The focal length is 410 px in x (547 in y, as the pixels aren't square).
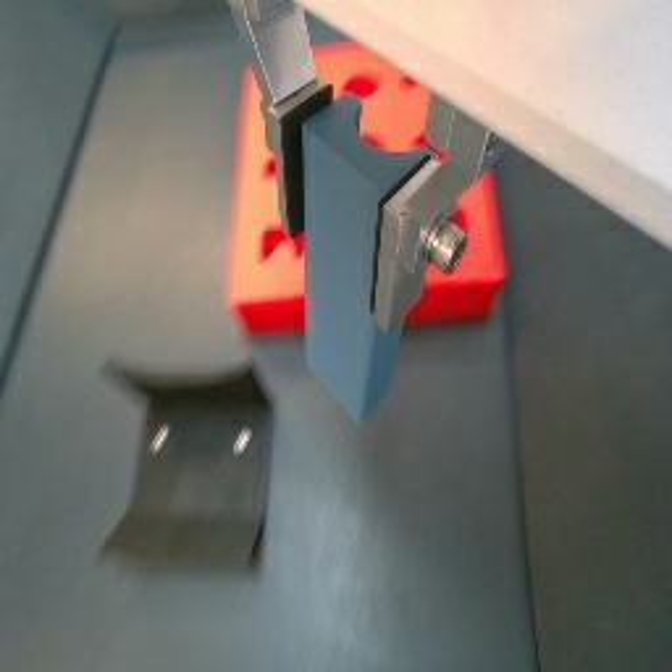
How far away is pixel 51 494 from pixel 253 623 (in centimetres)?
20.8

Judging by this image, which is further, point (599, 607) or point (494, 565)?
point (494, 565)

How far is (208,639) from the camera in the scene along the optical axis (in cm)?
31.4

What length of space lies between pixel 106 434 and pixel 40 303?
15.2 cm

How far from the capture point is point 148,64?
547mm

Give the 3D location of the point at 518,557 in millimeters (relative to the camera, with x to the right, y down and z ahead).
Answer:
(144, 126, 308)

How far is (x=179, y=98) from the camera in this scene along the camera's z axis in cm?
51.8

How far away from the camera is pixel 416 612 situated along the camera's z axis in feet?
0.998

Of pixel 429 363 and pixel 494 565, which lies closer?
pixel 494 565

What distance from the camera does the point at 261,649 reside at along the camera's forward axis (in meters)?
0.308

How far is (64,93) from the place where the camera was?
512 mm

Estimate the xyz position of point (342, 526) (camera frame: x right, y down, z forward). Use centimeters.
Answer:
(1.2, 11.5, 33.0)

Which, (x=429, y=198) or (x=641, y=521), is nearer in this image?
(x=429, y=198)

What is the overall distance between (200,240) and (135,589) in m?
0.258

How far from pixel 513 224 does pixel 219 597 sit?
0.354 metres

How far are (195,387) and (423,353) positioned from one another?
0.199 m

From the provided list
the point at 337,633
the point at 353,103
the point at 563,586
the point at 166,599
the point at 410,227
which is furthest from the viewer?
the point at 166,599

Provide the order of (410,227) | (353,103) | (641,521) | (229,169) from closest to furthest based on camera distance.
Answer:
1. (410,227)
2. (353,103)
3. (641,521)
4. (229,169)

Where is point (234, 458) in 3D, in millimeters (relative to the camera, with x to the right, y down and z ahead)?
(-80, 79, 351)

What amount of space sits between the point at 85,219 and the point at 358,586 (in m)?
0.421

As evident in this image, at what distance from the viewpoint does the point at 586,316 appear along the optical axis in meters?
0.303

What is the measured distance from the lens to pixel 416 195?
0.110 meters

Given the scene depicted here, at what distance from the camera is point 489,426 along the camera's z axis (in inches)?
13.45
